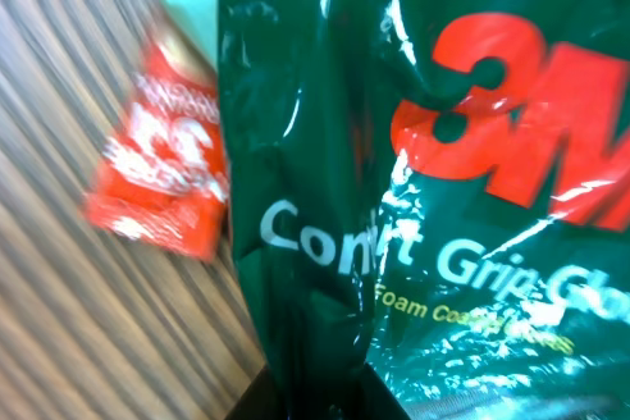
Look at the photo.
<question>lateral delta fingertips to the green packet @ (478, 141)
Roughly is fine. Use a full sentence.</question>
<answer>I need to move sideways to line up with the green packet @ (478, 141), and the move is 5 cm to the right.</answer>
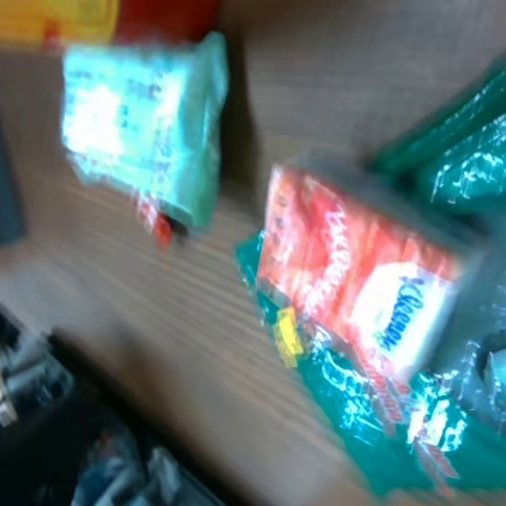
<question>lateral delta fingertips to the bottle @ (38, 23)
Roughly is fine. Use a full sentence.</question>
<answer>I need to move sideways to line up with the bottle @ (38, 23), and the move is 9 cm to the left.</answer>
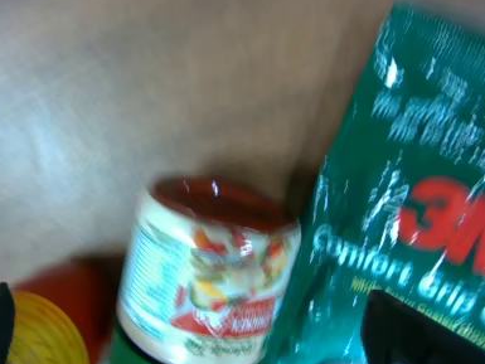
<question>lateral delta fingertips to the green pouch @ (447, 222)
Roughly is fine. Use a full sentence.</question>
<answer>I need to move sideways to line up with the green pouch @ (447, 222), and the move is 11 cm to the right.</answer>
